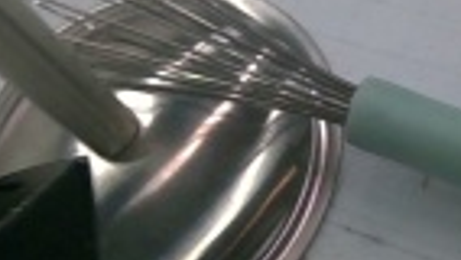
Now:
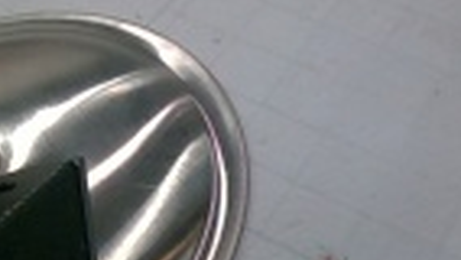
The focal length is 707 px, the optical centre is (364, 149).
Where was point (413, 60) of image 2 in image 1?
out of view
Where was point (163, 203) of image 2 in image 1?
[273, 136]
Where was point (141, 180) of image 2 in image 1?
[250, 120]
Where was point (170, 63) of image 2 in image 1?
[256, 15]
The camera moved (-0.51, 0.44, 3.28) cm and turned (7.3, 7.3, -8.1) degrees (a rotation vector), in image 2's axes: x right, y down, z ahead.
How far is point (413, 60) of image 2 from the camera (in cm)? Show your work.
Match in image 1: out of view, so can't triangulate
Depth ≈ 23.9 cm
